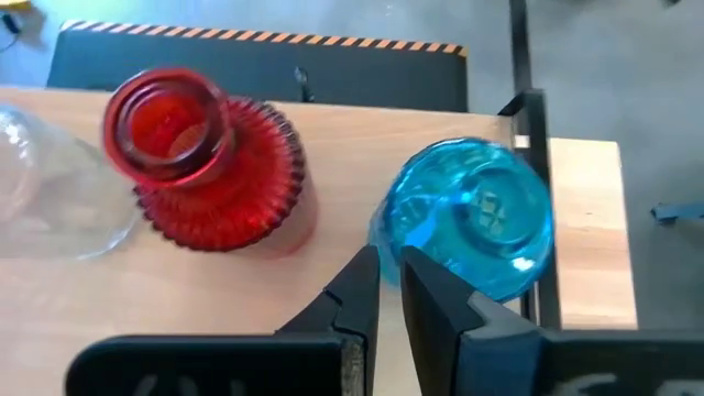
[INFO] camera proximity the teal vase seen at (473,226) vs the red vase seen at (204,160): the red vase
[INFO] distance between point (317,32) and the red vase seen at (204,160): 140.2 centimetres
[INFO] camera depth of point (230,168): 10.1 centimetres
